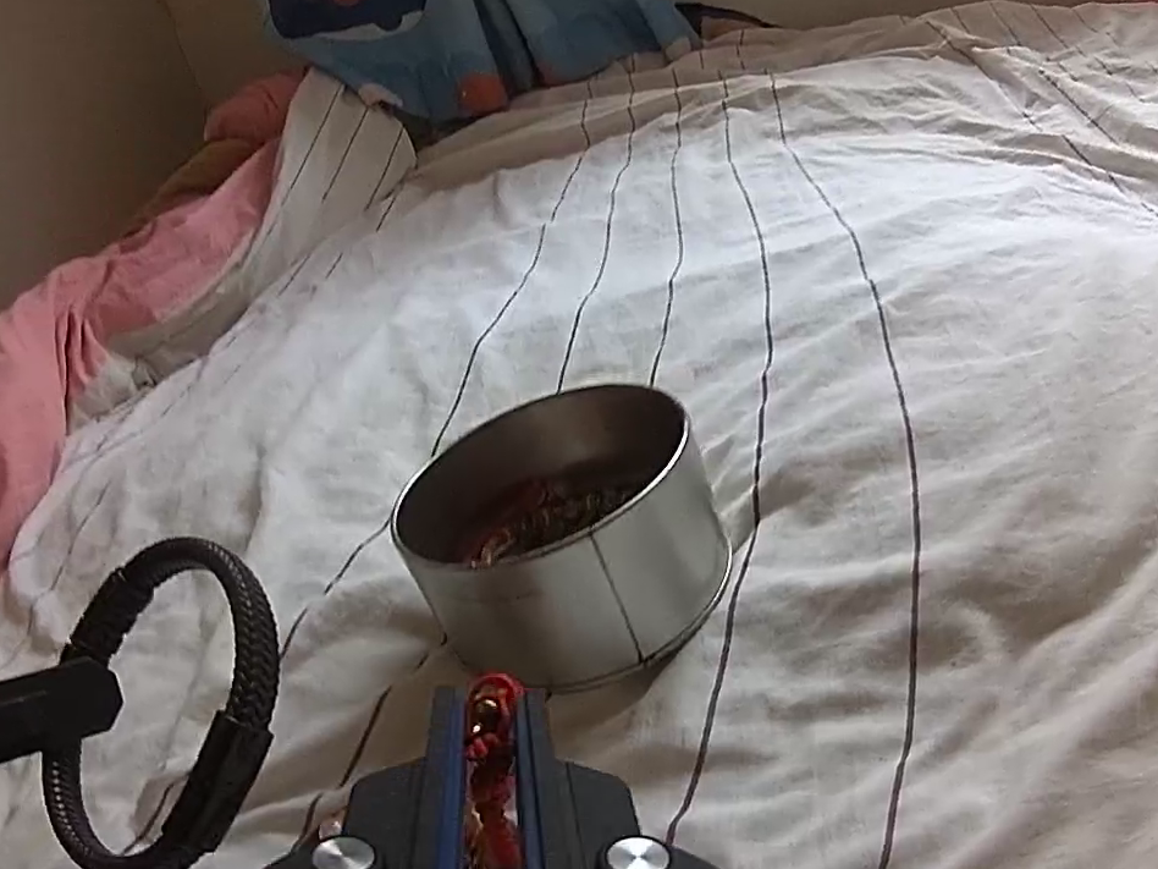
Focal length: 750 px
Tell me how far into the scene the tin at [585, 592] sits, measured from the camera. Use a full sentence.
In camera coordinates, the tin at [585, 592] has a depth of 19.5 cm.
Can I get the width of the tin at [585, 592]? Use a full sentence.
The real width of the tin at [585, 592] is roughly 8.8 cm.
